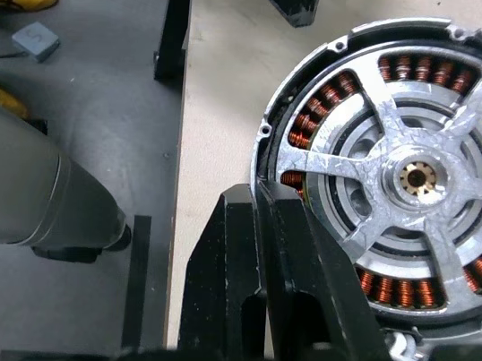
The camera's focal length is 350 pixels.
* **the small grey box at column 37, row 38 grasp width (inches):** 3.5
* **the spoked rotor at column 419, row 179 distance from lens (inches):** 3.9
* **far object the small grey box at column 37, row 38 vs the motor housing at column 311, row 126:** small grey box
